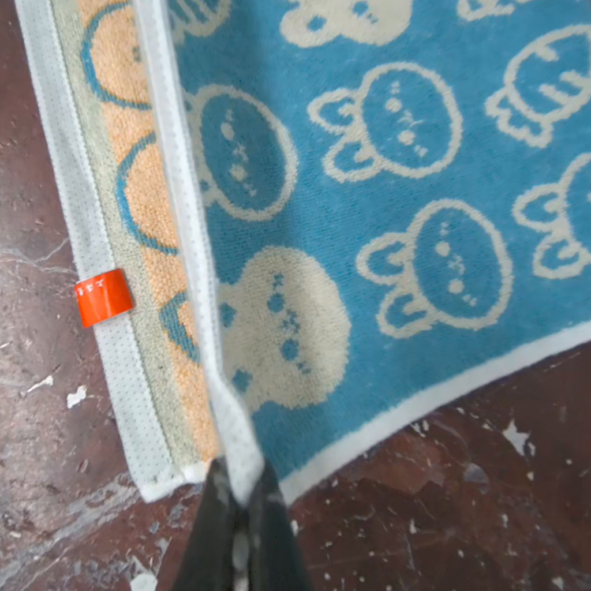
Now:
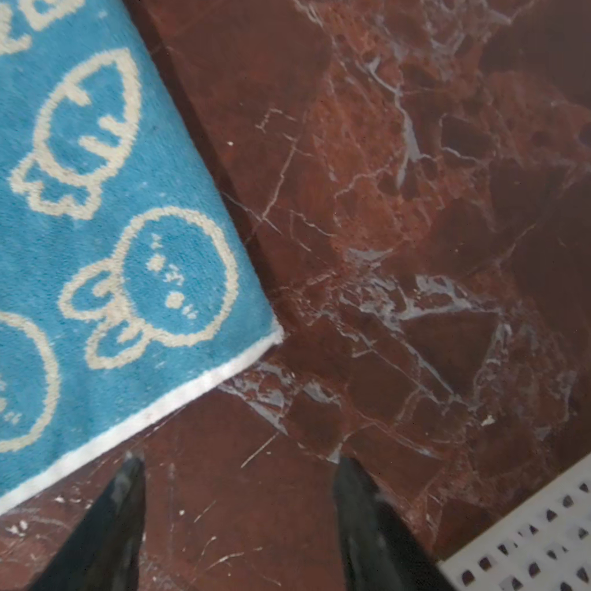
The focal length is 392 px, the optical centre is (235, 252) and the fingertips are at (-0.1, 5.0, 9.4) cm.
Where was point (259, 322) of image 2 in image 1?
out of view
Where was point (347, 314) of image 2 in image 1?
out of view
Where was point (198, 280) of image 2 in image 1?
out of view
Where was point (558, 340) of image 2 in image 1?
out of view
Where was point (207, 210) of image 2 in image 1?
out of view
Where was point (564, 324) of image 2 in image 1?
out of view
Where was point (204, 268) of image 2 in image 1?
out of view
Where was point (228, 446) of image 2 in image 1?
out of view
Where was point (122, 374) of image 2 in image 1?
[563, 286]
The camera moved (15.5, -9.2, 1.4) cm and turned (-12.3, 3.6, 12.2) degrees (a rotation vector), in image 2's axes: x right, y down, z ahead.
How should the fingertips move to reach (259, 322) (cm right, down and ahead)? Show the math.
Same point in image 1: out of view, so can't triangulate
Estimated depth ≈ 15.5 cm
Right of the camera ≈ 1.0 cm
Down from the camera ≈ 2.6 cm
Offset = (right, down, depth) - fingertips = (1.0, 2.6, 15.5) - (-0.1, 5.0, 9.4) = (1.1, -2.4, 6.1) cm
Between the fingers? no
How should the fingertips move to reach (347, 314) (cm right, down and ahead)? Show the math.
Same point in image 1: out of view, so can't triangulate
Estimated depth ≈ 17.0 cm
Right of the camera ≈ 4.9 cm
Down from the camera ≈ 2.5 cm
Offset = (right, down, depth) - fingertips = (4.9, 2.5, 17.0) - (-0.1, 5.0, 9.4) = (5.0, -2.5, 7.6) cm
Between the fingers? no
